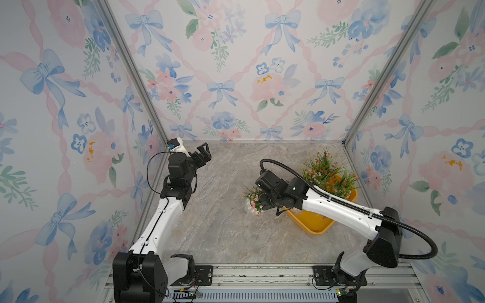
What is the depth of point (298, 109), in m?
1.082
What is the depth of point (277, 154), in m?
1.170
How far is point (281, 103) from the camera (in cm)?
105.3
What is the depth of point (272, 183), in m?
0.580
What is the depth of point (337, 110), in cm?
109.1
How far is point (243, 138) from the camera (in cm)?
124.3
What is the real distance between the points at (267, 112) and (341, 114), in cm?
43.3
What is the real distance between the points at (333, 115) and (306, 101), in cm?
20.3
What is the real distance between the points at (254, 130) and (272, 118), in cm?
13.8
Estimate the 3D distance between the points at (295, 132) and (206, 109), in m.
0.576
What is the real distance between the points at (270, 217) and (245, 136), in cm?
55.6
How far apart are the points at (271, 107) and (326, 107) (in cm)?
31.2
